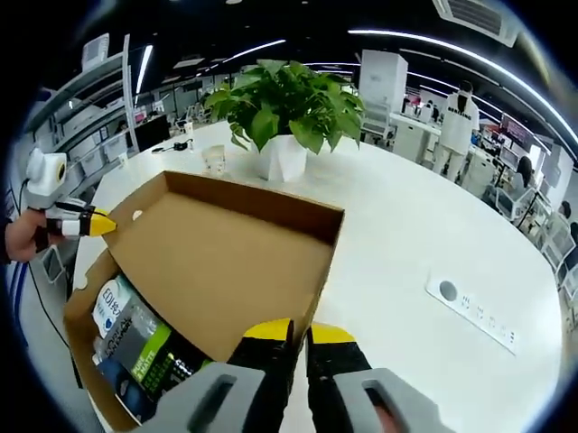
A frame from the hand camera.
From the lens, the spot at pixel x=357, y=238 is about 33.1 cm away.
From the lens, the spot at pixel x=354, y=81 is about 392.9 cm away.
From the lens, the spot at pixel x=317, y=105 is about 33.6 cm away.
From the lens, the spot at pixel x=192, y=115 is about 377.9 cm away.
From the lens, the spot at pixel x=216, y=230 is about 20.1 cm away.
